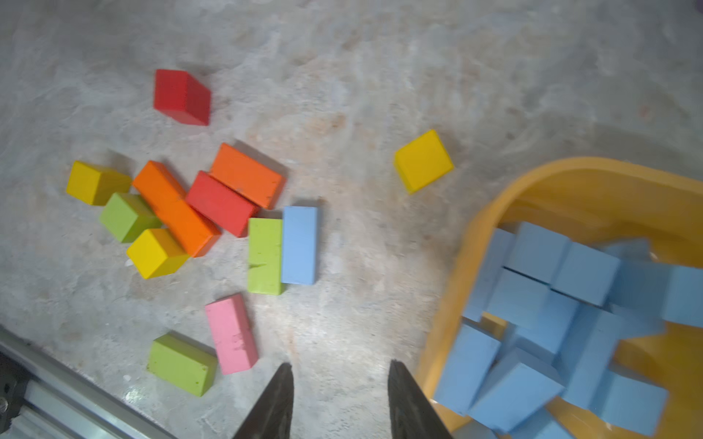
object width the green brick at pixel [264, 255] (centimeters) ... 2.9
